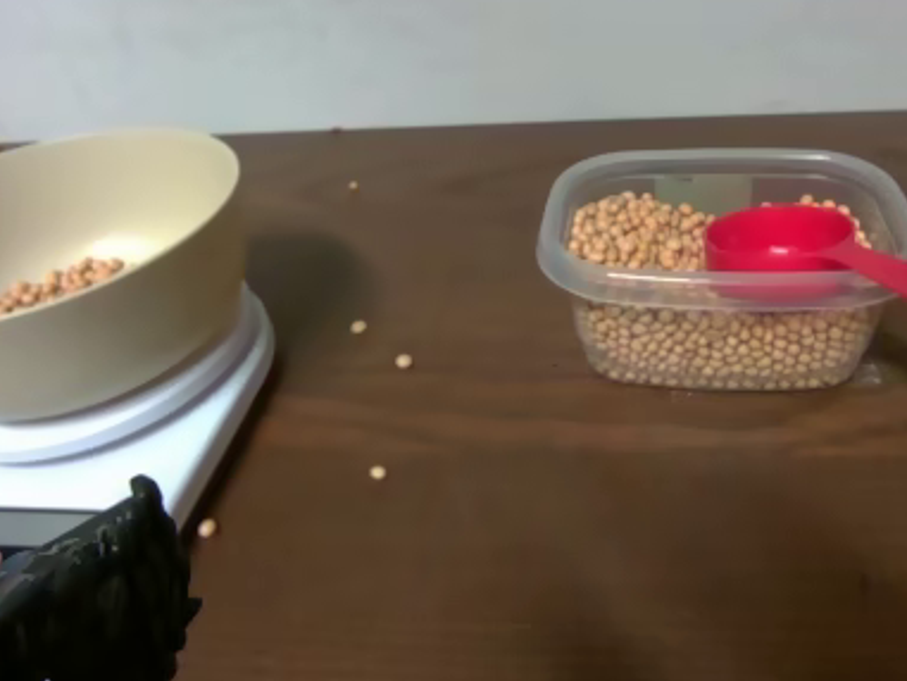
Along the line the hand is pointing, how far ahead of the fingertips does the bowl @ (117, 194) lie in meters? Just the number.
0.305
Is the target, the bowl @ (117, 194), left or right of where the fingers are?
left
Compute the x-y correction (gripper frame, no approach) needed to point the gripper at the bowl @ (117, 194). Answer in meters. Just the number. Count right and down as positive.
(-0.221, 0.056)
